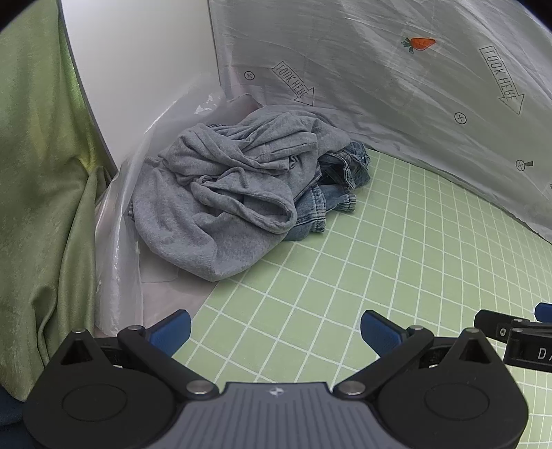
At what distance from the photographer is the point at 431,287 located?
318mm

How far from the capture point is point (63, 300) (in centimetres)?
23.8

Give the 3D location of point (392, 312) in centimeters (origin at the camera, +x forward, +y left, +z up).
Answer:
(29.6, -14.8, -7.7)

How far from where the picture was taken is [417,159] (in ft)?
1.68

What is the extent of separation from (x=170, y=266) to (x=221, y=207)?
0.11 metres

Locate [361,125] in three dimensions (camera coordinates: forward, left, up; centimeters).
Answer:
(54.4, -20.6, 30.3)

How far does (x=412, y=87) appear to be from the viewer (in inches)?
15.69

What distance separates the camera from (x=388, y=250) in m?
0.36

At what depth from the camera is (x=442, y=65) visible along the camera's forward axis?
12.69 inches

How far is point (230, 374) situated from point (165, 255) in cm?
16.2

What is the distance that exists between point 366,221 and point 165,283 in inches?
12.60

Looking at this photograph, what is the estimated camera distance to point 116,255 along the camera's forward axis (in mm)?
268

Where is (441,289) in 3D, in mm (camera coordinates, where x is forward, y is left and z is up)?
(314, -240, -56)

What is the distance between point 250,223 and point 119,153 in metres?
0.29

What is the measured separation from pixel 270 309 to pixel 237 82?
0.60 m

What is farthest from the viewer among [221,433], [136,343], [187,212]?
[187,212]

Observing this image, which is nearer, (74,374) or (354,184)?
(74,374)

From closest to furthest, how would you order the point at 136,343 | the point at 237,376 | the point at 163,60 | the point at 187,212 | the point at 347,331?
the point at 136,343, the point at 237,376, the point at 347,331, the point at 187,212, the point at 163,60

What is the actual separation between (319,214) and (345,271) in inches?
3.50

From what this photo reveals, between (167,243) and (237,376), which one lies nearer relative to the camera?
(237,376)

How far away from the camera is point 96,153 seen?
0.39 metres

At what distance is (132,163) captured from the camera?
12.69 inches

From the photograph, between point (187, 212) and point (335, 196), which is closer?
point (187, 212)
